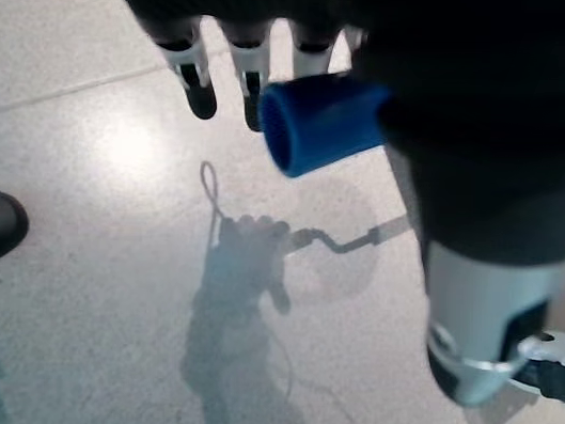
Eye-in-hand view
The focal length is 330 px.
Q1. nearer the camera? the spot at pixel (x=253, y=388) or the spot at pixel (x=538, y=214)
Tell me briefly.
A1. The spot at pixel (x=538, y=214) sits closer.

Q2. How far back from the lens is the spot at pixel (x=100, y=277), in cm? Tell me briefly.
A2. It's roughly 37.8 cm from the lens.

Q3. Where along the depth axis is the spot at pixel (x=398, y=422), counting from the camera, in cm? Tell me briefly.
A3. Estimated at 45.0 cm.

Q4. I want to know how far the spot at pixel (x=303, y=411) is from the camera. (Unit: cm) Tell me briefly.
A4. Close to 41.5 cm.

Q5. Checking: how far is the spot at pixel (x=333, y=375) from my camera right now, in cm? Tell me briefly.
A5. About 43.4 cm.

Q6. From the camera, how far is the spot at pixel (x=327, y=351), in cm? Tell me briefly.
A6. The depth is 43.7 cm.

